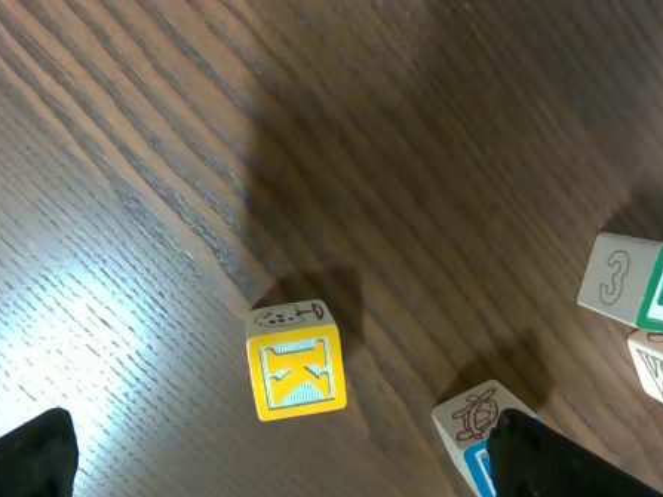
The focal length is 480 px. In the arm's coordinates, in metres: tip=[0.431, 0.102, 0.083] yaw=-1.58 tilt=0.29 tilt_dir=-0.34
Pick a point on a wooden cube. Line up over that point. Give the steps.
Wooden cube: pixel (294, 346)
Where the gripper would land: (258, 340)
Offset right in the image: about 0.011 m
Offset up in the image: about -0.002 m
Image right, in the arm's axes = (cos(yaw), sin(yaw)) = (cos(-1.58), sin(-1.58)) = (-0.009, -1.000)
Image up, in the arm's axes = (-sin(yaw), cos(yaw)) = (1.000, -0.009)
Move = offset right * image right + offset up * image up = 0.011 * (-0.009, -1.000) + (-0.002) * (1.000, -0.009) = (-0.002, -0.011) m
Target = tip + move = (0.431, 0.102) + (-0.002, -0.011) = (0.429, 0.091) m
Distance to move = sqrt((-0.002)^2 + (-0.011)^2) = 0.011 m
Already lined up (within 0.02 m)? 0.011 < 0.02, so yes
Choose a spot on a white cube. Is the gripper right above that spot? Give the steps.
White cube: pixel (464, 416)
Where the gripper would land: (258, 340)
Offset right in the image: about 0.079 m
Offset up in the image: about -0.038 m
Image right, in the arm's axes = (cos(yaw), sin(yaw)) = (cos(-1.58), sin(-1.58)) = (-0.009, -1.000)
Image up, in the arm's axes = (-sin(yaw), cos(yaw)) = (1.000, -0.009)
Move = offset right * image right + offset up * image up = 0.079 * (-0.009, -1.000) + (-0.038) * (1.000, -0.009) = (-0.039, -0.079) m
Target = tip + move = (0.431, 0.102) + (-0.039, -0.079) = (0.392, 0.023) m
Distance to move = sqrt((-0.039)^2 + (-0.079)^2) = 0.088 m
Lined up (within 0.02 m)? 0.088 >= 0.02, so no
